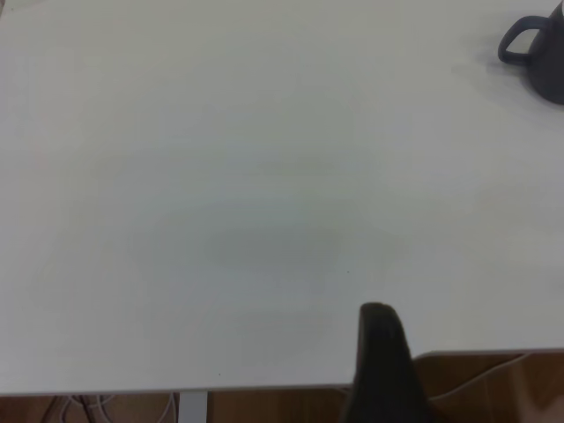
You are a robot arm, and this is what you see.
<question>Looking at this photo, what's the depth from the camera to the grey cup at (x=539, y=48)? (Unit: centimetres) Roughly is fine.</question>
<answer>55 centimetres</answer>
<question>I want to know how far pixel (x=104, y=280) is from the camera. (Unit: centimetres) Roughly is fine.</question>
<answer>49 centimetres</answer>
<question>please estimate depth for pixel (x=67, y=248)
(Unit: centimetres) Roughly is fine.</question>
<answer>51 centimetres</answer>
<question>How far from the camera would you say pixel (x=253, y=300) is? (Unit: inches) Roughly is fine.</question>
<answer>19 inches</answer>
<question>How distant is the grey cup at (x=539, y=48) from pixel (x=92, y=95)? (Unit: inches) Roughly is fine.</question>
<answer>18 inches</answer>
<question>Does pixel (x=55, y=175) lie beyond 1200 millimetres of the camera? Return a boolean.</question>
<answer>False</answer>
